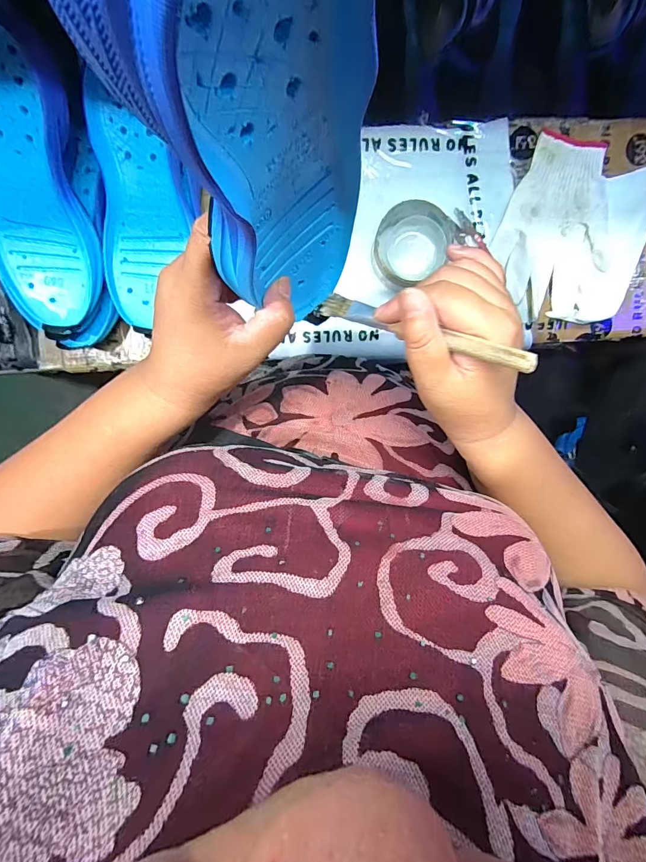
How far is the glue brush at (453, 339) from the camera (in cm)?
24.4
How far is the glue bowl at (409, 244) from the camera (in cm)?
43.4
